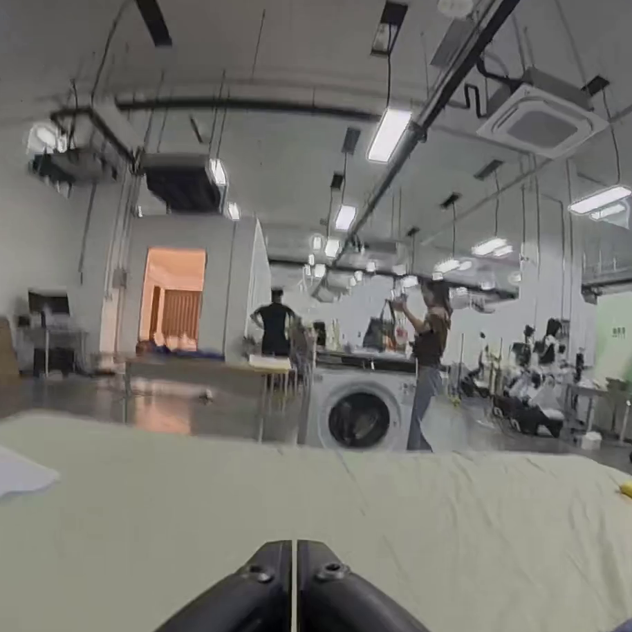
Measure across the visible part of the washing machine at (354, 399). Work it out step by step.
Real size: about 59.3 cm
Opposite edges: (309, 395), (412, 405)
Size in the image = sqrt((412 - 309)^2 + (405 - 395)^2) = 103 px
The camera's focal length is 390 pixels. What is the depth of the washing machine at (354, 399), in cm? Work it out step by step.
Depth = focal length * real size / size in the image = 390 * 59.3 / 103 = 224.5 cm
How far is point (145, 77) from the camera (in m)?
5.164
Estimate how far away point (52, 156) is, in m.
4.739
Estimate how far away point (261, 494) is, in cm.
75.1
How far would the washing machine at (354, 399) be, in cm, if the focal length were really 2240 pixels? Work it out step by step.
Depth = focal length * real size / size in the image = 2240 * 59.3 / 103 = 1289.6 cm
